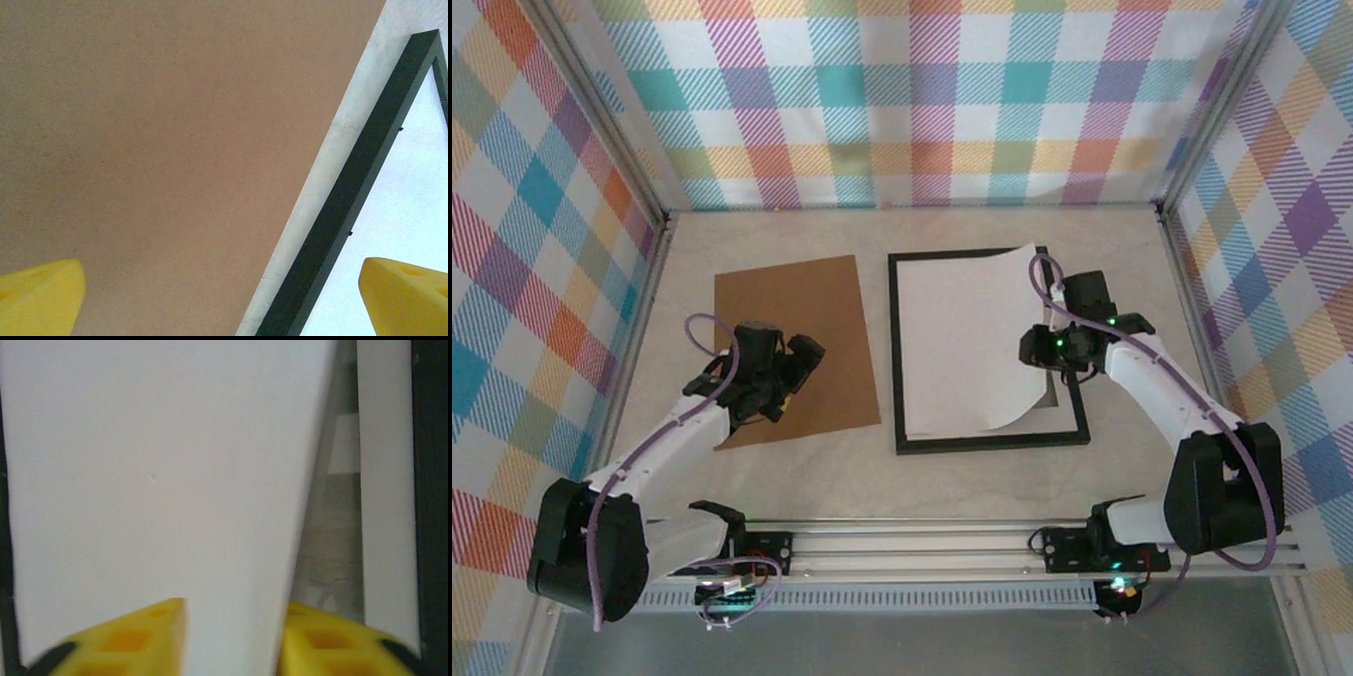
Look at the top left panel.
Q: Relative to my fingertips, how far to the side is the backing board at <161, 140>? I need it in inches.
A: 1.3 in to the left
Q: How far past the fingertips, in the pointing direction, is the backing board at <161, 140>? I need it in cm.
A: approx. 7.8 cm
